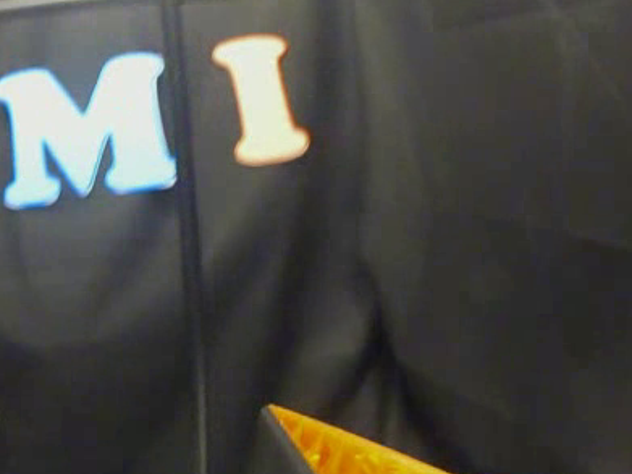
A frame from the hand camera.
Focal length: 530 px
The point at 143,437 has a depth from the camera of 41 inches.
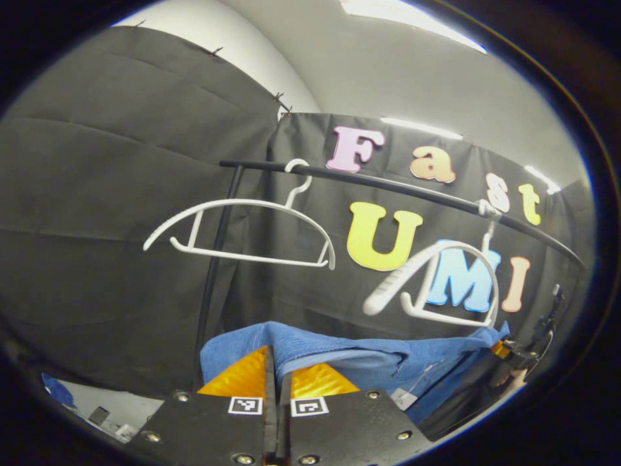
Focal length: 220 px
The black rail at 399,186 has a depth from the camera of 11 inches.
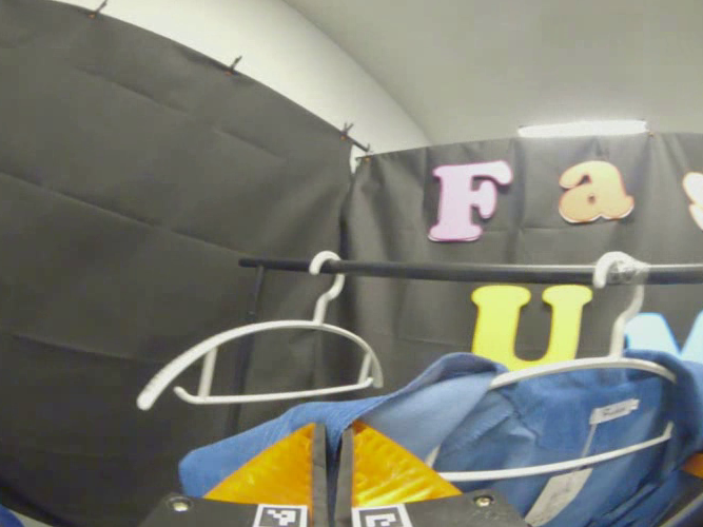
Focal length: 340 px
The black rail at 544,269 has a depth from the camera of 10 inches.
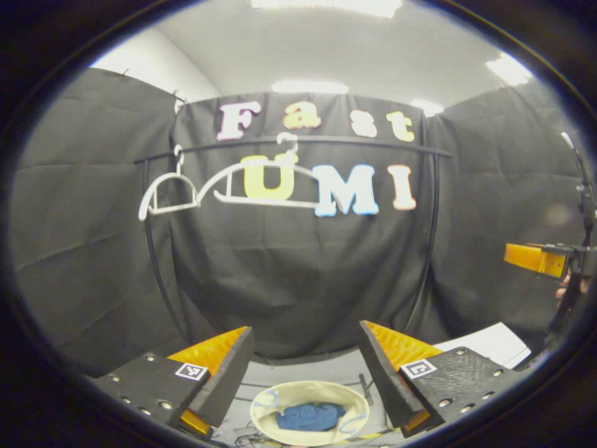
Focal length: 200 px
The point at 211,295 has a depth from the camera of 42 inches.
